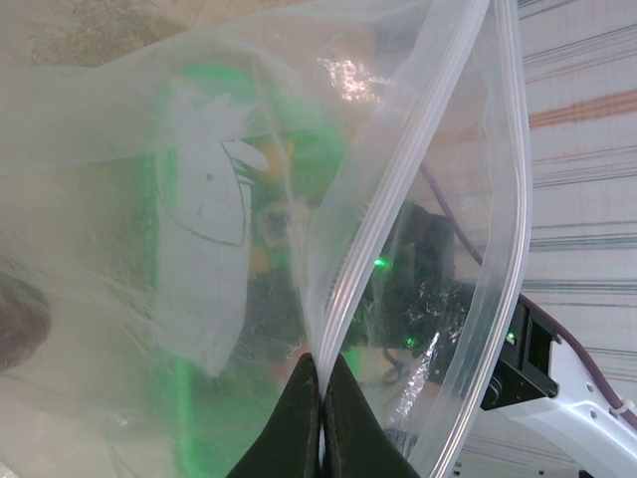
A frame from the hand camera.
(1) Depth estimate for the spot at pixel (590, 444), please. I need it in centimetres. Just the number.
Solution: 28.1
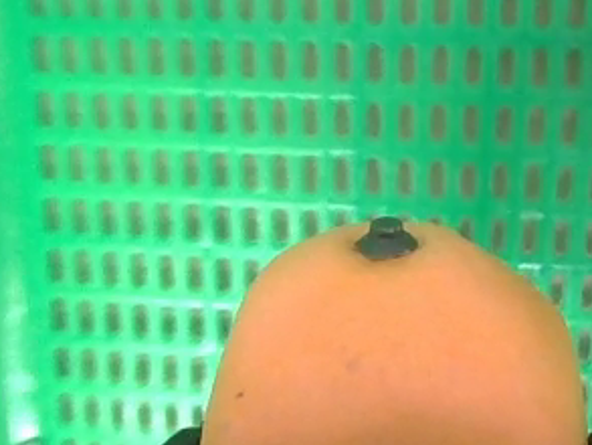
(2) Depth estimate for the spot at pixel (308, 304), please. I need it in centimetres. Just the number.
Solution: 8.9
